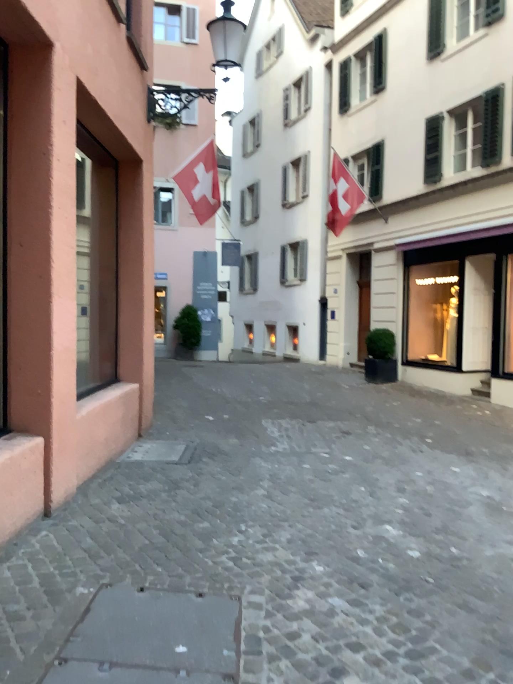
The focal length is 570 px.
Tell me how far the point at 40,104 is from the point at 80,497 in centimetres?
275

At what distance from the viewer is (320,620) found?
2.67 m

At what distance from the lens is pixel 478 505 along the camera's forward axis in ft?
15.6

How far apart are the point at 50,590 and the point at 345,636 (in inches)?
54.9

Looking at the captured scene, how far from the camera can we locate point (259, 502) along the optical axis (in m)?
4.34

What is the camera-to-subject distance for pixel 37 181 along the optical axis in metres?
3.85

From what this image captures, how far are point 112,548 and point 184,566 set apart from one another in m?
0.47

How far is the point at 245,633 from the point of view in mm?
2496

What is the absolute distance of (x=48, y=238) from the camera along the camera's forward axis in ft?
12.8

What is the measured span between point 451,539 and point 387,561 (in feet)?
2.40

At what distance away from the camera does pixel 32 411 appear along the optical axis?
3885mm

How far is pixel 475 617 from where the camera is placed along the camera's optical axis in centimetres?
283

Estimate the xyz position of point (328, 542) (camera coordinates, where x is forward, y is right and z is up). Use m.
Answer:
(3.65, 0.47, -1.33)

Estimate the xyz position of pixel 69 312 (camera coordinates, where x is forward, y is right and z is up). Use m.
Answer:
(4.20, -1.37, 0.16)

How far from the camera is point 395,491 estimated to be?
15.9 feet

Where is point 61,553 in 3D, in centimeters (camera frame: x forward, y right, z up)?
(316, -108, -121)
